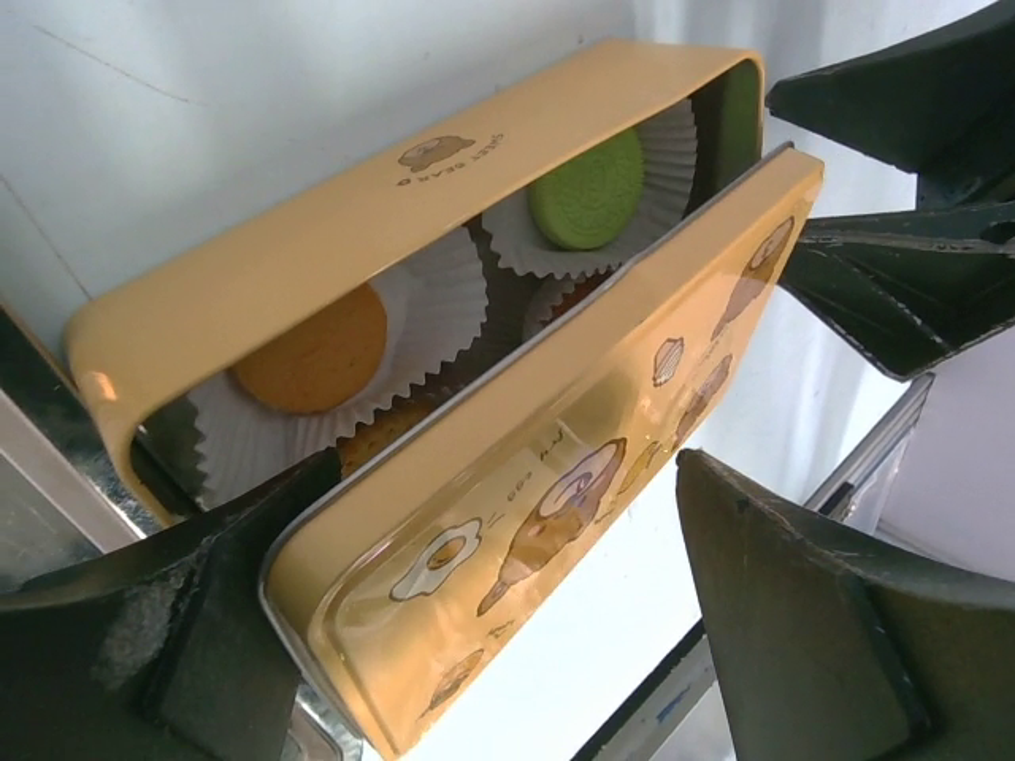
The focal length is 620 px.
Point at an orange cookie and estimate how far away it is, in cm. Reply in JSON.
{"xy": [325, 360], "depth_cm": 17.2}
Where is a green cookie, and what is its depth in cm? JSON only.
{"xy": [582, 205], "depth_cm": 20.9}
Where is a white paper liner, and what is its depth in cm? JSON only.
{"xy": [668, 135], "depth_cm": 21.0}
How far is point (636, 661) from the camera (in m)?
0.463
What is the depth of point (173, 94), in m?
0.126
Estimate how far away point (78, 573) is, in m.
0.077
